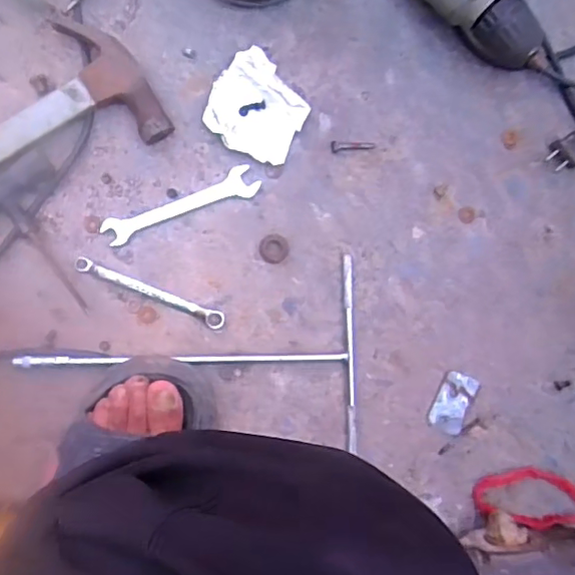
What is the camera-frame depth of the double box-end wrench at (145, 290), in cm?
51.2
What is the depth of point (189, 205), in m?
0.510
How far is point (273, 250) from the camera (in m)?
0.522
